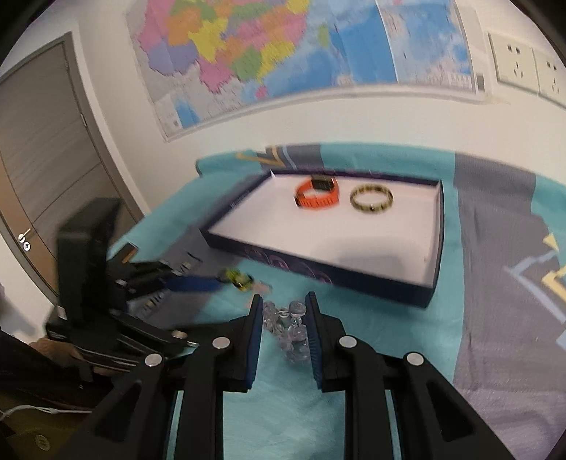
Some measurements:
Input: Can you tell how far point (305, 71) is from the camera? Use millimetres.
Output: 343 millimetres
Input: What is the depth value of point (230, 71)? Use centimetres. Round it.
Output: 41 centimetres
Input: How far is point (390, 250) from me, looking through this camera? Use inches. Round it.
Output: 9 inches
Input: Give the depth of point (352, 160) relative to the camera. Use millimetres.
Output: 393 millimetres
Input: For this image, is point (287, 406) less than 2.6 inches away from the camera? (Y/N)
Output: N
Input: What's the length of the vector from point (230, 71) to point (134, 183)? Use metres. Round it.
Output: 1.21 metres
